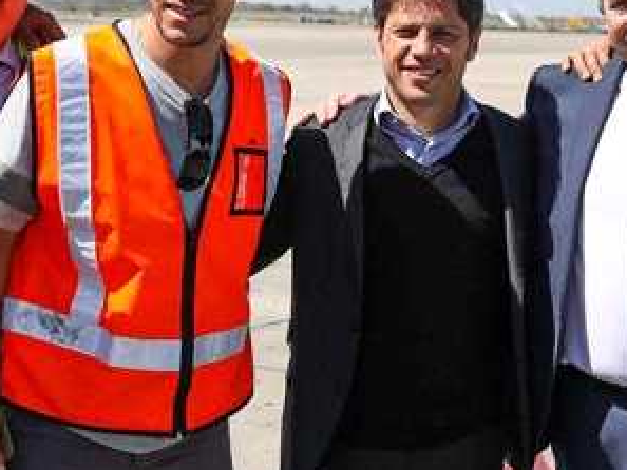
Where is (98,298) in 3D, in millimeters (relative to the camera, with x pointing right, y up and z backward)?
(-464, -136, -2908)

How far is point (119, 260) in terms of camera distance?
2.89 metres

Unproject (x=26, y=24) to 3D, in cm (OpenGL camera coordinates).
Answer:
(-73, 55, -343)

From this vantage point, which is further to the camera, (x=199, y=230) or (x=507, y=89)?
(x=507, y=89)

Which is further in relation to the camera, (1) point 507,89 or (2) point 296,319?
(1) point 507,89

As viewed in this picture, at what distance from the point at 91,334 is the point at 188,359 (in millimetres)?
217

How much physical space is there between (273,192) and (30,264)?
0.58 meters

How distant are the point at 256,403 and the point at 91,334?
11.9 feet

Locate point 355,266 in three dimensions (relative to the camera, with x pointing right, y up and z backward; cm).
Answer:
(10, -7, -306)

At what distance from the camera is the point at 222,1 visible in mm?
2921

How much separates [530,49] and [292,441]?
51753mm

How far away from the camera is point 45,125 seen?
9.47ft

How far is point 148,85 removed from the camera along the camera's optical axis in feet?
9.66

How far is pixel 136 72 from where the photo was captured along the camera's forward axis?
2.94m

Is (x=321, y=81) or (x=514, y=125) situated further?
(x=321, y=81)

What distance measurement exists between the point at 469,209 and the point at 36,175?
39.1 inches

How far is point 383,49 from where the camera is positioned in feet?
10.2

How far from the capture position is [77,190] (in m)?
2.88

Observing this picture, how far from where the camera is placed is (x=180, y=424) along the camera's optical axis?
2.95 meters

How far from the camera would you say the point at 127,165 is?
2887 millimetres

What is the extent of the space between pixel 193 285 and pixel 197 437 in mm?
362
